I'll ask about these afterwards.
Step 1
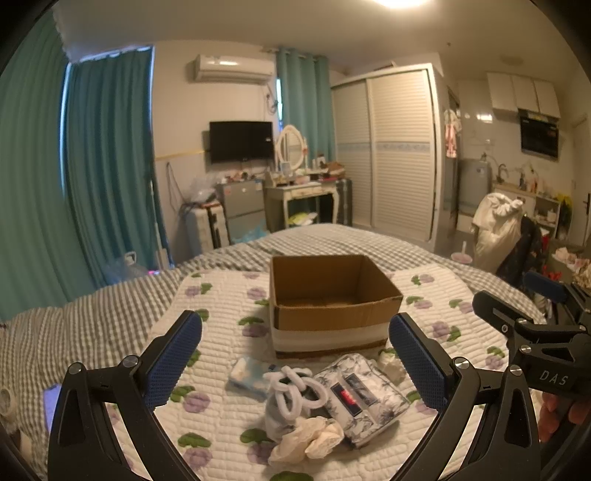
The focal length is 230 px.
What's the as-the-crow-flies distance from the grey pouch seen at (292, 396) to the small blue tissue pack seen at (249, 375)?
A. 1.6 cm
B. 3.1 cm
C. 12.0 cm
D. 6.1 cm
C
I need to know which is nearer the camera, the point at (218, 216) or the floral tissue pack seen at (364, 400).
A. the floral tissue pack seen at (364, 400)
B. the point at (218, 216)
A
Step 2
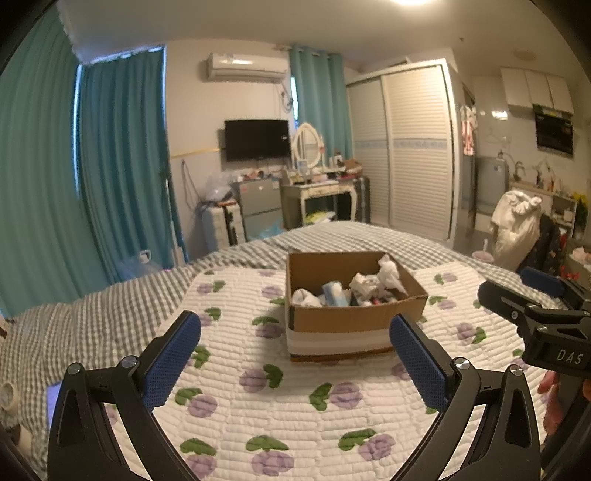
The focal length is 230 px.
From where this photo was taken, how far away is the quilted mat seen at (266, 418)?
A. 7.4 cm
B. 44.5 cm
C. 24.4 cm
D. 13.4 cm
C
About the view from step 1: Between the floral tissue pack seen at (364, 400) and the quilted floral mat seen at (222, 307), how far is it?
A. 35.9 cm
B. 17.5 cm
A
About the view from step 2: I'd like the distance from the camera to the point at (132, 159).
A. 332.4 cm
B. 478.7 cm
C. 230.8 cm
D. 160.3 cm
D
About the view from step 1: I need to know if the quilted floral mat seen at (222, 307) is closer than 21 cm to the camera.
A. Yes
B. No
B
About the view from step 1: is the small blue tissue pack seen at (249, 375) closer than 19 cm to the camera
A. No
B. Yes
A
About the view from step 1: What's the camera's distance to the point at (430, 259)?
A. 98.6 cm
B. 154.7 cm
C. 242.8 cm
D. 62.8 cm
D
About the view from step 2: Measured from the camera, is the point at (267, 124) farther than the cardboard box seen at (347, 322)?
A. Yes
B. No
A
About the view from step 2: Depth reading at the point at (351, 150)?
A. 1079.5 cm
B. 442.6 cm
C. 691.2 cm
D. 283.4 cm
D
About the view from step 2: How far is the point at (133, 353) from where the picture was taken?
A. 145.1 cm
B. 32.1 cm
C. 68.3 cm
B
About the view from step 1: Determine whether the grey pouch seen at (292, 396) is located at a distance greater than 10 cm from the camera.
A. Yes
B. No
A
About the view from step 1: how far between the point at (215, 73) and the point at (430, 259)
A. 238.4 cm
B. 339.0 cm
A
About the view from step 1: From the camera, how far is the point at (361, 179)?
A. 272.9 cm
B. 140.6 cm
A
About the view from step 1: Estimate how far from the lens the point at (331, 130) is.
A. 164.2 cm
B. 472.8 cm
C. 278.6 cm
C
